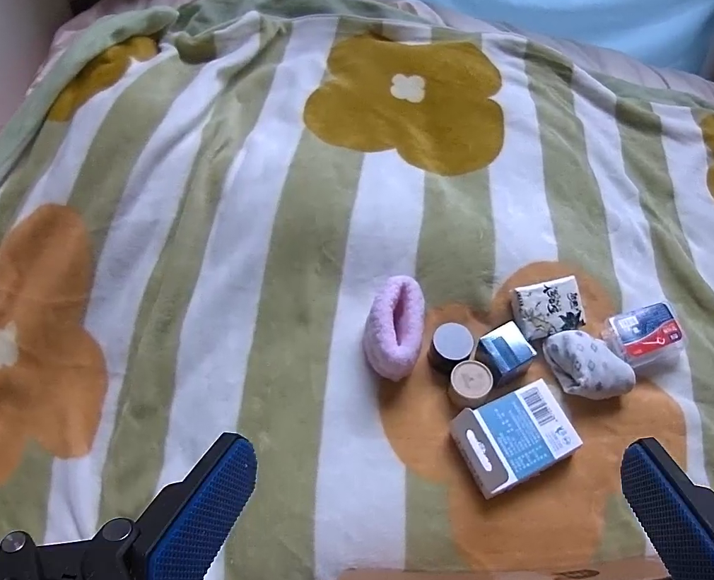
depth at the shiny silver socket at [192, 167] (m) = not found
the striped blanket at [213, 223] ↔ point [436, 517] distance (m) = 0.355
